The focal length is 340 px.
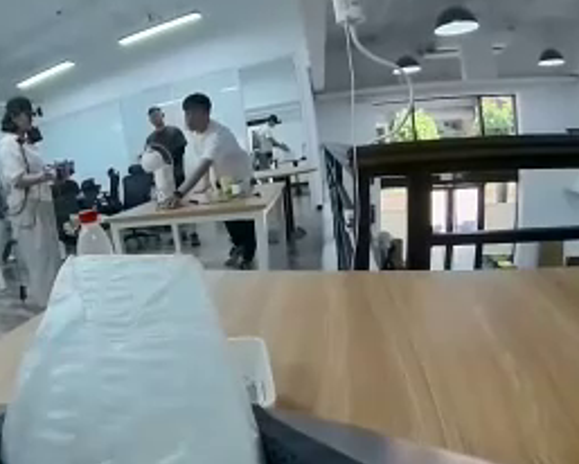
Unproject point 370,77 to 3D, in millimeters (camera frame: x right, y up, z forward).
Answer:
(1514, 2613, 6072)

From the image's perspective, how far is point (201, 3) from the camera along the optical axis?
458.1 cm

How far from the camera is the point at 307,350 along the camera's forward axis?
19.66 inches

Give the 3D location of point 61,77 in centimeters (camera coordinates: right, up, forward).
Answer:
(-364.4, 280.4, 468.7)

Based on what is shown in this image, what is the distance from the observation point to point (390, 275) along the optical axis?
77.4 centimetres

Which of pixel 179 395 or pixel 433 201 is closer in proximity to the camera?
pixel 179 395

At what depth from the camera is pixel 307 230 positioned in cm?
417.6

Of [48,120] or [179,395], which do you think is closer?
[179,395]

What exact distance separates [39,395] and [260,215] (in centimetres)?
173.6

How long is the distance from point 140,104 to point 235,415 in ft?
19.109

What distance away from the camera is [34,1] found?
305.8 cm

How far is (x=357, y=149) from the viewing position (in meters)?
0.876

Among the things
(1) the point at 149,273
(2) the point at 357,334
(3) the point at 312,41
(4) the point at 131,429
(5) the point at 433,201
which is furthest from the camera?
(3) the point at 312,41

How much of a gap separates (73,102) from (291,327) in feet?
19.779

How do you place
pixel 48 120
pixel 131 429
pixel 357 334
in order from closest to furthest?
pixel 131 429 < pixel 357 334 < pixel 48 120

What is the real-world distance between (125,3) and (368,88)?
417.1cm

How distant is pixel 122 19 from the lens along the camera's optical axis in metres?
4.307

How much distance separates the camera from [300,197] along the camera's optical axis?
5.470 m

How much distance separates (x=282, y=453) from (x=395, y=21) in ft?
22.394

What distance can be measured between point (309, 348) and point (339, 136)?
5.953 m

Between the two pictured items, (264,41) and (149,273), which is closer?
(149,273)

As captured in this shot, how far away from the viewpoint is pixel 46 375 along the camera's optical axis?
6.1cm

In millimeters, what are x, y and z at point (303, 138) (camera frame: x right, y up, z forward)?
(247, 1436, 5483)
